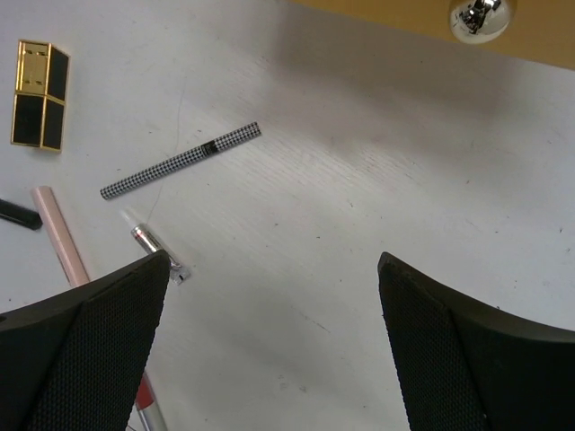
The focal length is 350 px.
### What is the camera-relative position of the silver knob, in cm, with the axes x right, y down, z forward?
(7.0, -7.3, 12.8)

